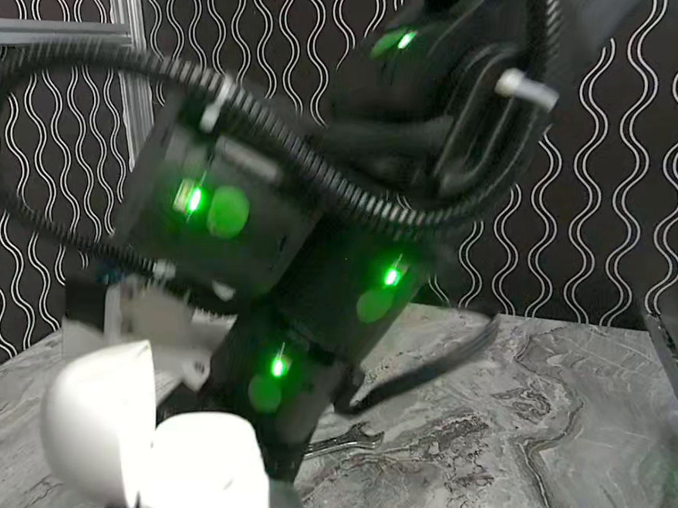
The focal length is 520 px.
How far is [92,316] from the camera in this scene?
24.7cm

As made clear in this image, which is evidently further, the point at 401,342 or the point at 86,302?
the point at 401,342

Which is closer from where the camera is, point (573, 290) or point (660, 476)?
point (660, 476)

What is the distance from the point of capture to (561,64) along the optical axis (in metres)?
0.209

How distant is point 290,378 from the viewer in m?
0.216

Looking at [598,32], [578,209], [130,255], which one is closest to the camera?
[130,255]

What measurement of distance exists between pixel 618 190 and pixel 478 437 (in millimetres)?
356

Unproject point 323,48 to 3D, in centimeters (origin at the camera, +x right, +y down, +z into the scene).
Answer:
(-2.7, -27.7, 74.4)

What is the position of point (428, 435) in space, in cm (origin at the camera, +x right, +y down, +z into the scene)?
(7.3, 15.3, 51.3)

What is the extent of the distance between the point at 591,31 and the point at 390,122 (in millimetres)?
81

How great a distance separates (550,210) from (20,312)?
723 mm

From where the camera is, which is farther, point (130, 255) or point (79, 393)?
point (130, 255)

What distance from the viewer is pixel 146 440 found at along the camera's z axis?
0.272 feet

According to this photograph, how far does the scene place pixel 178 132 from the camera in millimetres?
165

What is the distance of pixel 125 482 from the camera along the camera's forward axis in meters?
0.076

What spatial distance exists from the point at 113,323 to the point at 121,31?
71.8 cm

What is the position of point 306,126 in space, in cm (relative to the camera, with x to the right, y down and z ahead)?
(-1.3, -4.4, 19.1)

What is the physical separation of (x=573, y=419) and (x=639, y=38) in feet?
1.286

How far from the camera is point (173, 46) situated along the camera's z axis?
0.822m

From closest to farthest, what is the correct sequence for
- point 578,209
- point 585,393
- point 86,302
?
1. point 86,302
2. point 585,393
3. point 578,209

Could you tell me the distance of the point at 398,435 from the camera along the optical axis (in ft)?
1.676

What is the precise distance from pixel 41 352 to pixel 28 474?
0.231 meters

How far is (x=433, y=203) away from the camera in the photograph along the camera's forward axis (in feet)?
0.637
